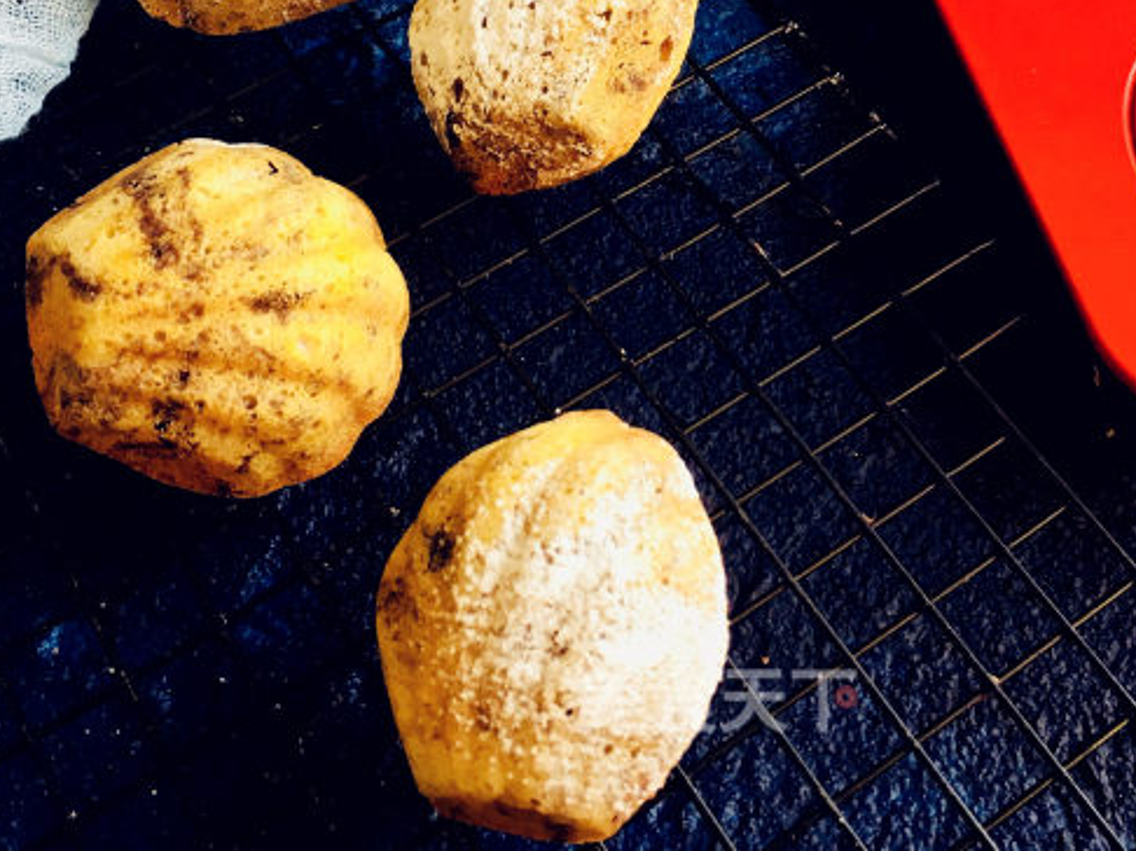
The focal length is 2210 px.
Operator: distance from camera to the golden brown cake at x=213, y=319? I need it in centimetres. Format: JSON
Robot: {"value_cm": 37}
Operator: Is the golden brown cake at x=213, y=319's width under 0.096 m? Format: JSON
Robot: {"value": true}
